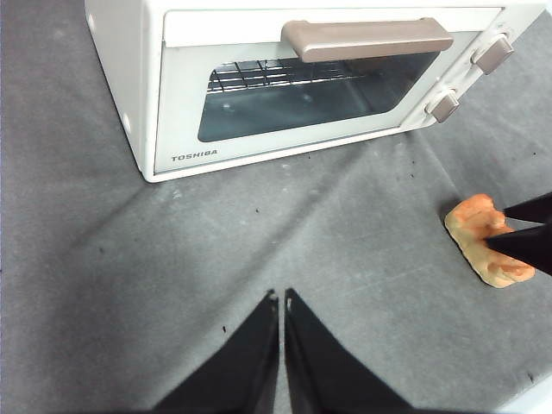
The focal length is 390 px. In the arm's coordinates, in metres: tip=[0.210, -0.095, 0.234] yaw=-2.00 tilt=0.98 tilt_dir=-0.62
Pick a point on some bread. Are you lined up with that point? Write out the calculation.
Bread: at (474, 220)
Spot straight below the gripper: (208, 393)
Gap right in the picture ≈ 0.271 m
Gap up in the picture ≈ 0.180 m
Picture right, in the arm's axes = (cos(yaw), sin(yaw)) = (cos(-2.00), sin(-2.00)) = (-0.416, -0.909)
Picture up, in the arm's axes = (-sin(yaw), cos(yaw)) = (0.909, -0.416)
Move = gap right × picture right + gap up × picture up = 0.271 × (-0.416, -0.909) + 0.180 × (0.909, -0.416) = (0.051, -0.321) m
New position = tip + move = (0.210, -0.095) + (0.051, -0.321) = (0.261, -0.416) m
Distance to move = √(0.051² + (-0.321)²) = 0.325 m
Lined up (within 0.02 m)? 0.325 ≥ 0.02, so no
